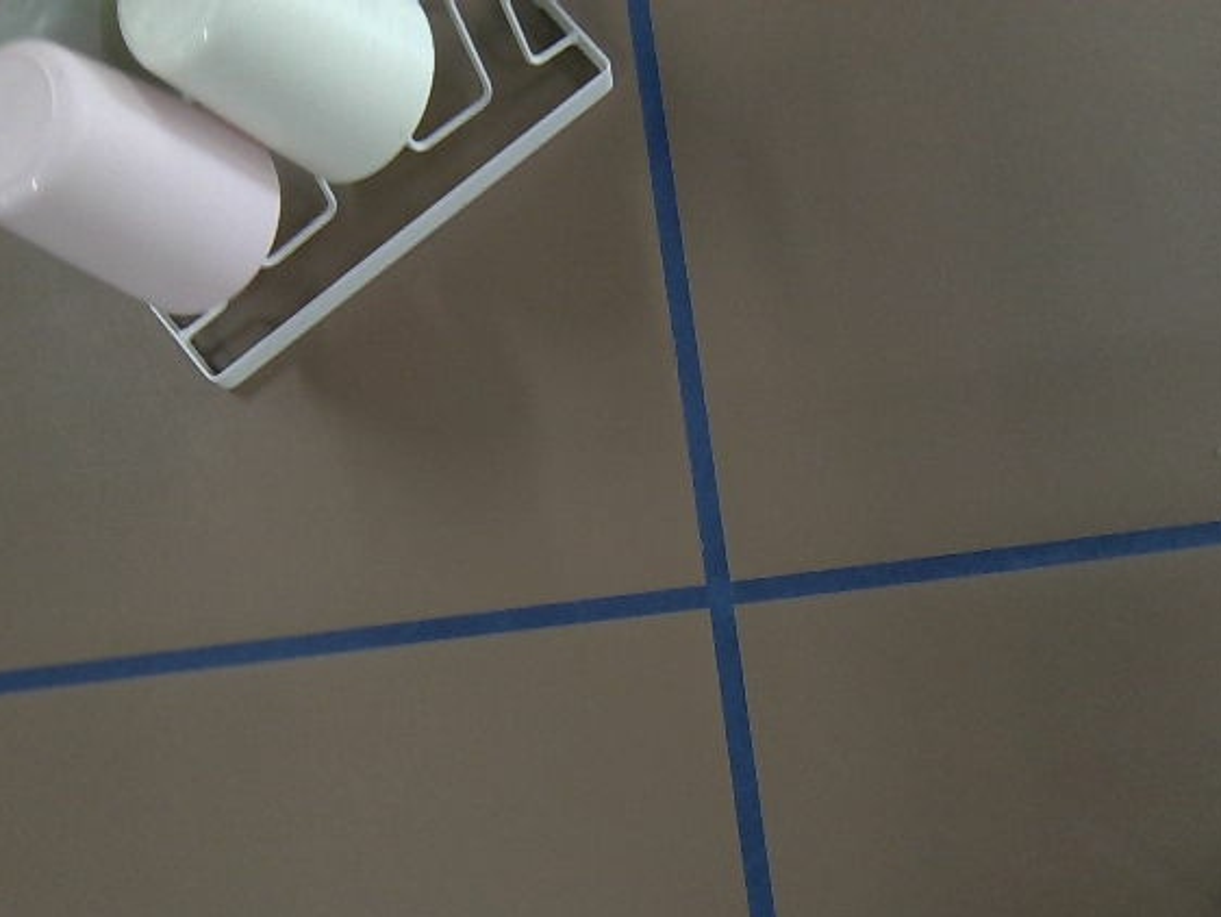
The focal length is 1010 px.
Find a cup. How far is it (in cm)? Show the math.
Pixel: (74, 153)
Edges: (68, 260), (154, 87)
Apparent span = √((154 − 68)² + (260 − 87)²) = 193 px
Real span ≈ 6.4 cm
Distance from the camera = focal length × real span ÷ apparent span = 1010 × 6.4 ÷ 193 = 33.5 cm
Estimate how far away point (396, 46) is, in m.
0.350
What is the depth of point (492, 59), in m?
0.456
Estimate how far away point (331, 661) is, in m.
0.427
